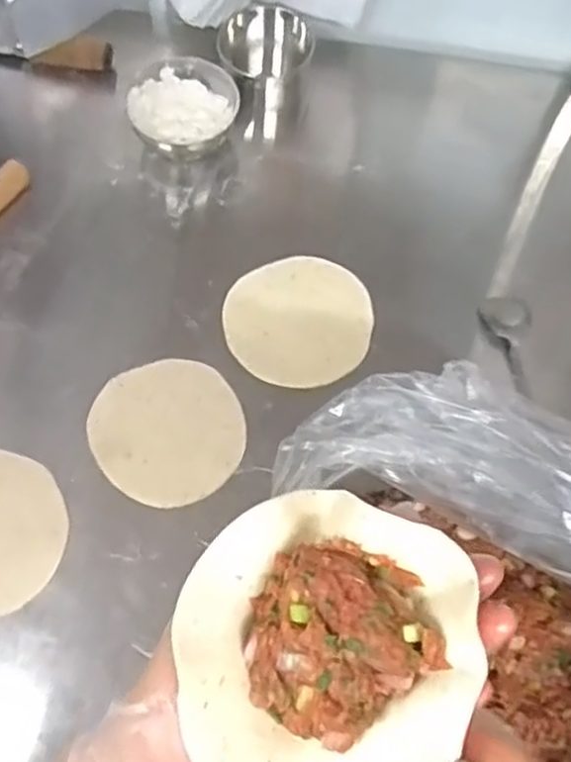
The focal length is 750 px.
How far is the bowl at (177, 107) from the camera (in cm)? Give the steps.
Opposite edges: (127, 107), (239, 107)
Actual size ≈ 11.4 cm
Size in pixels = 239 - 127 = 112 px
Depth = focal length · actual size / size in pixels = 750 · 11.4 / 112 = 76.3 cm
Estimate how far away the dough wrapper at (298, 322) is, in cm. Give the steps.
Opposite edges: (222, 322), (374, 322)
Actual size ≈ 14.3 cm
Size in pixels = 374 - 222 = 152 px
Depth = focal length · actual size / size in pixels = 750 · 14.3 / 152 = 70.6 cm
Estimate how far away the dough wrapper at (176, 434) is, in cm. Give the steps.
Opposite edges: (85, 434), (247, 434)
Actual size ≈ 14.2 cm
Size in pixels = 247 - 85 = 162 px
Depth = focal length · actual size / size in pixels = 750 · 14.2 / 162 = 65.7 cm
